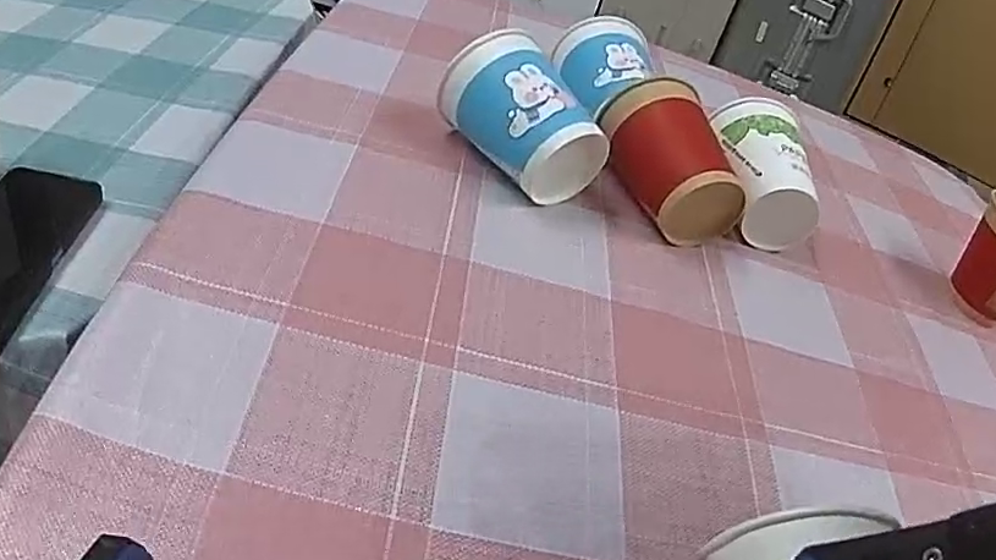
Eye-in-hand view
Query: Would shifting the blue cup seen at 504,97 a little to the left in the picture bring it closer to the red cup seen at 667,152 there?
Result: No.
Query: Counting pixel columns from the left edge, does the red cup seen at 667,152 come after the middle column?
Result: Yes.
